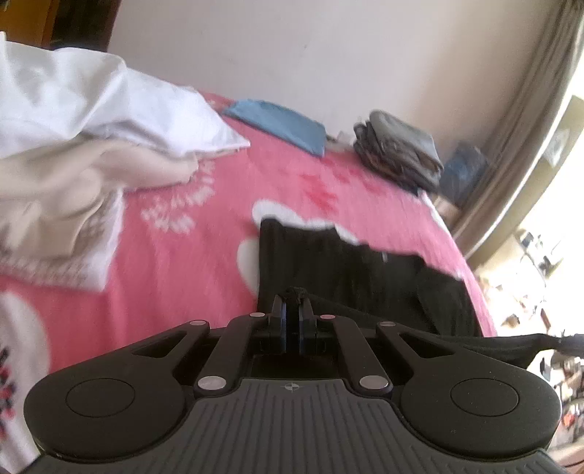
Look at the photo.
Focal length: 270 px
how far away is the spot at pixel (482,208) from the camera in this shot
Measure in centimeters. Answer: It's about 142.3 centimetres away.
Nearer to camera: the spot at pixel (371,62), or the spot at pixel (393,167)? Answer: The closer one is the spot at pixel (393,167).
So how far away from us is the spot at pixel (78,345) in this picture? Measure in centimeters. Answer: 16.9 centimetres.
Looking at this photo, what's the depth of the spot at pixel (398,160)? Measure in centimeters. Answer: Approximately 72.2 centimetres.
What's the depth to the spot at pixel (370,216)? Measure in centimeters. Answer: I'd estimate 57.4 centimetres.
